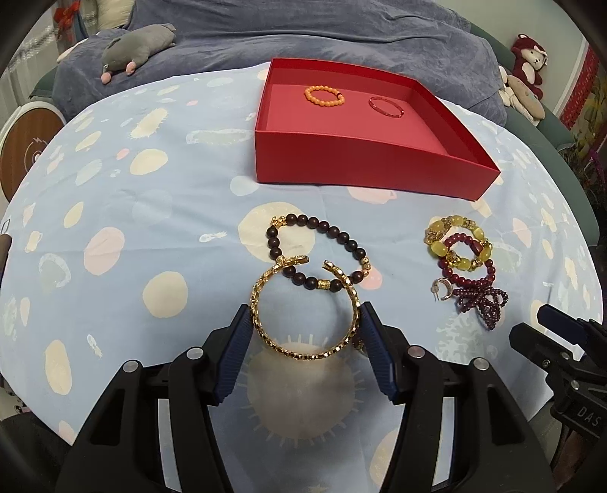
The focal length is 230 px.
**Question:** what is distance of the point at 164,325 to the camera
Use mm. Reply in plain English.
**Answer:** About 121 mm from the camera.

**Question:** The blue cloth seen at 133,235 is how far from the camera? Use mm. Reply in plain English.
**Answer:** The depth is 149 mm.

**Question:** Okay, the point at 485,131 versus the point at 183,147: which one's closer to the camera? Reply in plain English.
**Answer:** The point at 183,147, I think.

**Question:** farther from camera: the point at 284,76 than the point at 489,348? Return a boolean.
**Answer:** true

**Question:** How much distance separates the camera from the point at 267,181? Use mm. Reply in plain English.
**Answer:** I'd estimate 182 mm.

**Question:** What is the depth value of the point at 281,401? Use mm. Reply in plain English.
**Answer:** Close to 108 mm.

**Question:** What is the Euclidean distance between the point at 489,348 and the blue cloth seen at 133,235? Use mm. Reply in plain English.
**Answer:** Around 297 mm.

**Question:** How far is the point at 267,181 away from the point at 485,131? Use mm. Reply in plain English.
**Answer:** That's roughly 491 mm.

